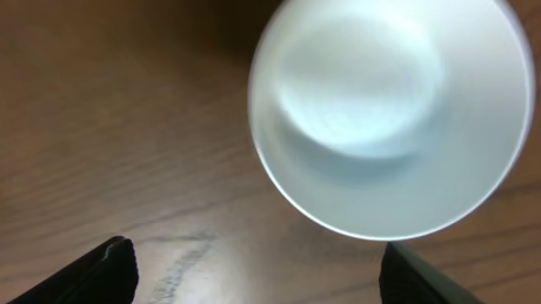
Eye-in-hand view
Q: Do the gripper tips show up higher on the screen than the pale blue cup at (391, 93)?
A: nope
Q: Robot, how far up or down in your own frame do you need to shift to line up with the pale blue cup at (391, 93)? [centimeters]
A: up: 0.7
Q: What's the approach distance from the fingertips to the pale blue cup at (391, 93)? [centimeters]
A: 11.7
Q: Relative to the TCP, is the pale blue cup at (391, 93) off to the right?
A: yep
